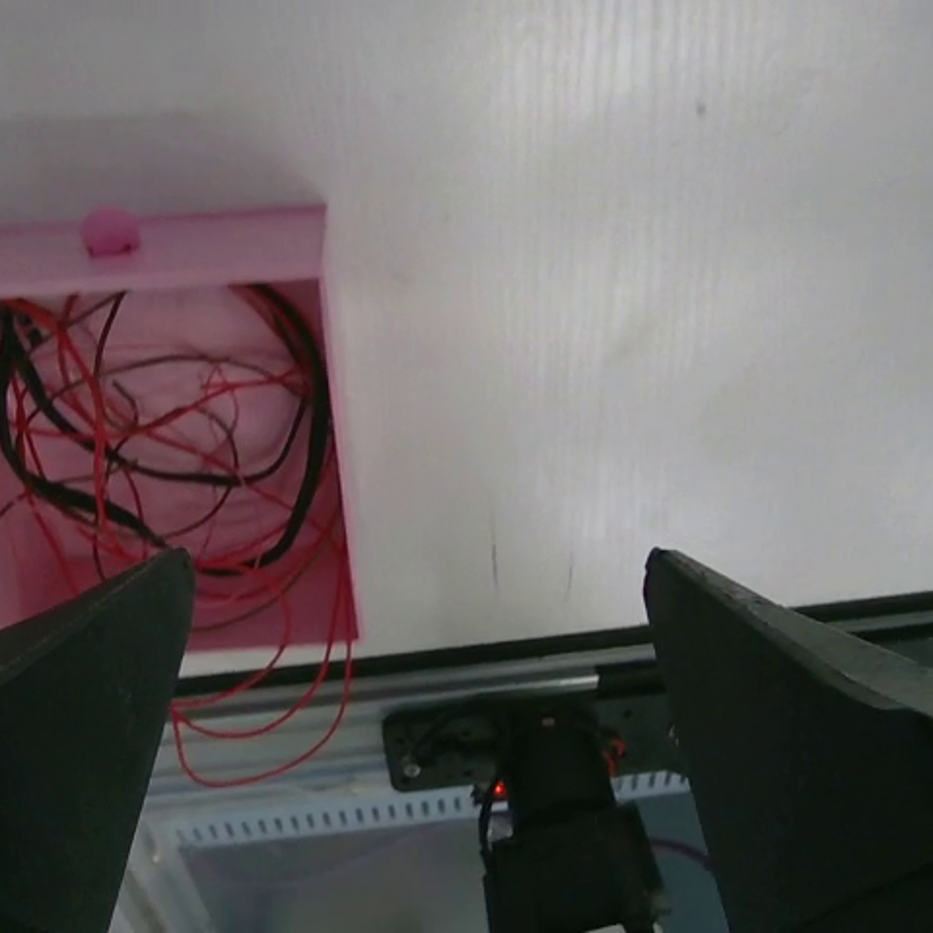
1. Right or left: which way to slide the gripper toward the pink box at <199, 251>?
Hmm, left.
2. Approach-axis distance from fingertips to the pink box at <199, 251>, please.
Looks like 5.3 in.
